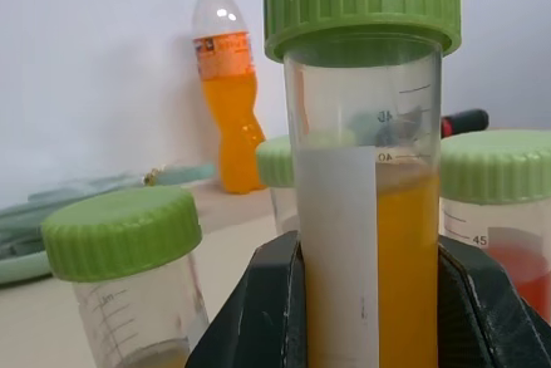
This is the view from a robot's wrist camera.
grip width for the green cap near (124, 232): 0.034 m
